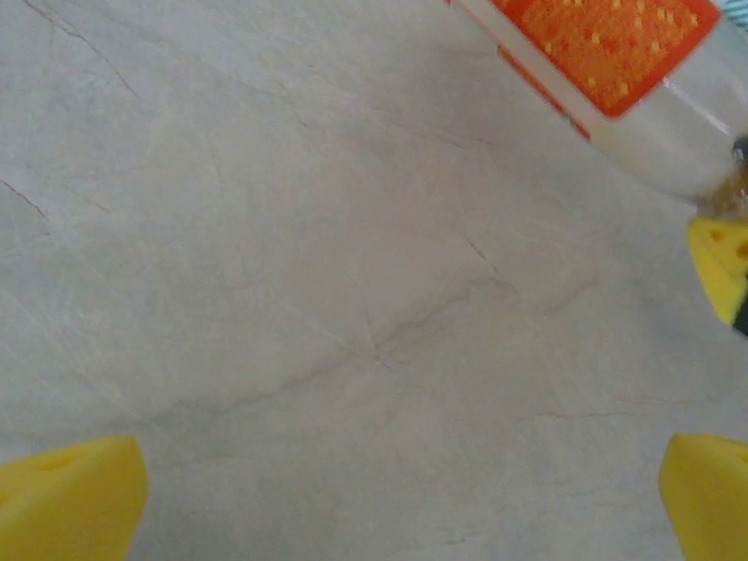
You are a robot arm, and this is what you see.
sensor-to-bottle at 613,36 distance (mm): 165
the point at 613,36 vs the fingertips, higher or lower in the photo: higher
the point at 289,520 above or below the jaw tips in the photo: below
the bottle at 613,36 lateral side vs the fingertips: right
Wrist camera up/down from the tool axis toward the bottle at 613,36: up
